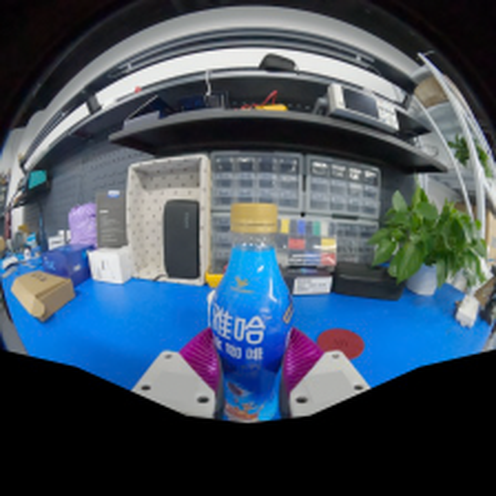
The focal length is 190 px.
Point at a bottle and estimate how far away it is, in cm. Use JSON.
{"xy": [251, 306], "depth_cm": 9.8}
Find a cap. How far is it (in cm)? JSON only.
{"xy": [244, 218], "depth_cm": 11.0}
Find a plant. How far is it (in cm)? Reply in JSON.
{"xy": [406, 251], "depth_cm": 34.6}
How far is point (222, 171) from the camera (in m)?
0.545
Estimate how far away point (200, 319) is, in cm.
35.7
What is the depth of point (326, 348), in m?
0.269
